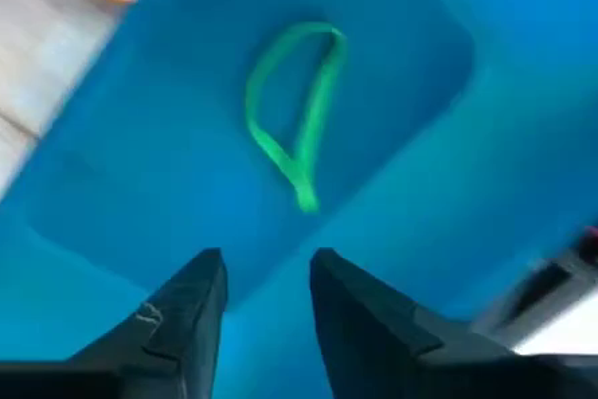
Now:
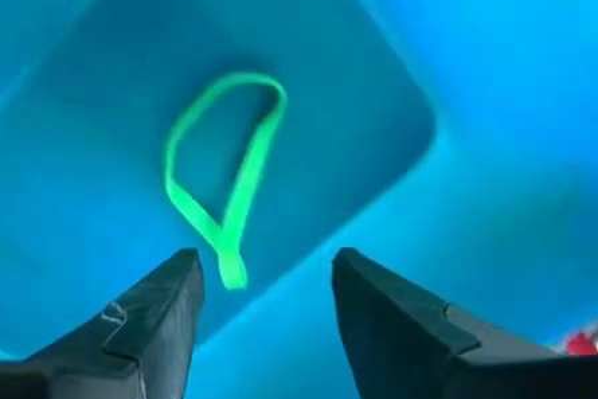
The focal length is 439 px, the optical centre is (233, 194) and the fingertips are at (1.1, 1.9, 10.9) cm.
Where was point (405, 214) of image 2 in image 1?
[453, 137]
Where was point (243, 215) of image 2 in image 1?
[313, 149]
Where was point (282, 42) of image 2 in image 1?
out of view
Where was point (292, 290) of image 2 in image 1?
[359, 212]
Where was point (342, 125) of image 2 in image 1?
[394, 62]
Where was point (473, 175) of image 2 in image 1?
[513, 96]
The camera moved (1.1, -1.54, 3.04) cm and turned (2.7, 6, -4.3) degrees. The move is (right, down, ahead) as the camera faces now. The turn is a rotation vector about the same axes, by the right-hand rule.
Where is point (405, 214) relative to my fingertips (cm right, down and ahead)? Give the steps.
Match in image 1: (453, 137)
Lens distortion: small
Corrected for the turn = (453, 137) rotated by (-2.7, -6, 4.3) degrees = (400, 174)
Parallax in y = 174 - 214 = -40 px
Pixels from centre = 174 - 194 = -20 px
Depth = (focal length × move down - pixels from centre × move ahead) / parallax = (439 × (-1.54) - (-20) × 3.04) / (-40) = (-676.06 - (-60.8)) / (-40) = -615.26 / (-40) = 15.4 cm
Right of the camera = (x - centre x) × depth / focal length = (405 - 233) × 15.4 / 439 = 6.0 cm
Down from the camera = (y - centre y) × depth / focal length = (214 - 194) × 15.4 / 439 = 0.7 cm
Offset = (right, down, depth) - fingertips = (6.0, 0.7, 15.4) - (1.1, 1.9, 10.9) = (4.9, -1.2, 4.5) cm
Would the fingertips close on that exact spot? no
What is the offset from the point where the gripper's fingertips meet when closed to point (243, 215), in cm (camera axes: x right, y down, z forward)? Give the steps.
Match in image 1: (313, 149)
Lens distortion: small
Corrected for the turn = (313, 149) rotated by (-2.7, -6, 4.3) degrees = (268, 175)
Parallax in y = 175 - 215 = -40 px
Pixels from centre = 175 - 194 = -19 px
Depth = (focal length × move down - pixels from centre × move ahead) / parallax = (439 × (-1.54) - (-19) × 3.04) / (-40) = (-676.06 - (-57.76)) / (-40) = -618.3 / (-40) = 15.5 cm
Right of the camera = (x - centre x) × depth / focal length = (243 - 233) × 15.5 / 439 = 0.4 cm
Down from the camera = (y - centre y) × depth / focal length = (215 - 194) × 15.5 / 439 = 0.7 cm
Offset = (right, down, depth) - fingertips = (0.4, 0.7, 15.5) - (1.1, 1.9, 10.9) = (-0.7, -1.2, 4.6) cm
Would the fingertips close on that exact spot? no
